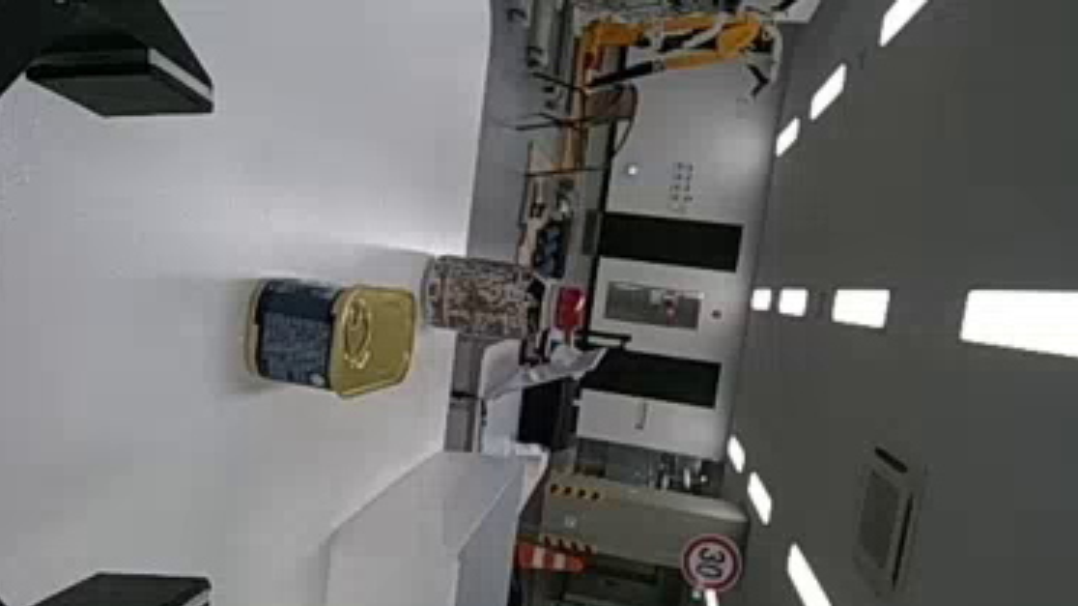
Prompt: Would the red-rimmed round sign be narrow enough to fit between fingers spread 8 inches apart? True or false?
Response: False

Prompt: Which direction must the red-rimmed round sign be moved, horizontally, to be centred in the photograph?
Response: Left

